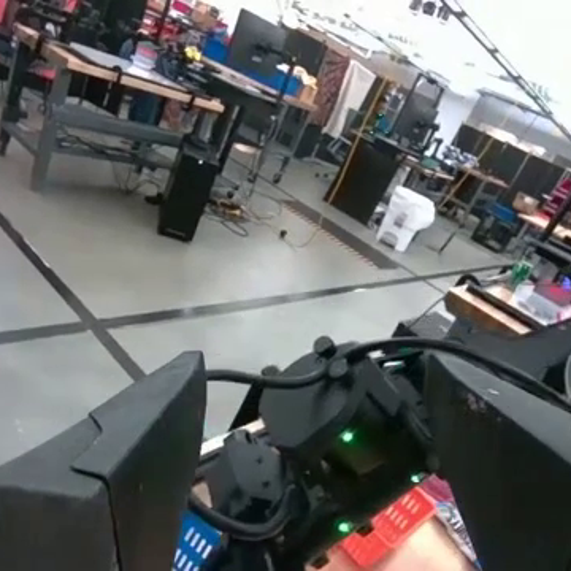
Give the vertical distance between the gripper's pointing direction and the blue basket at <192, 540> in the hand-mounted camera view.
You need 291 mm down.

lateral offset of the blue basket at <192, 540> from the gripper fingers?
80 mm left, roughly.

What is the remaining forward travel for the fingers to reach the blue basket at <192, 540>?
Approx. 237 mm.

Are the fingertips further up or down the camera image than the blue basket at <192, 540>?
The fingertips are further up in the camera image.

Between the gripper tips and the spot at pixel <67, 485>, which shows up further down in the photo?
The spot at pixel <67, 485> is further down in the photo.

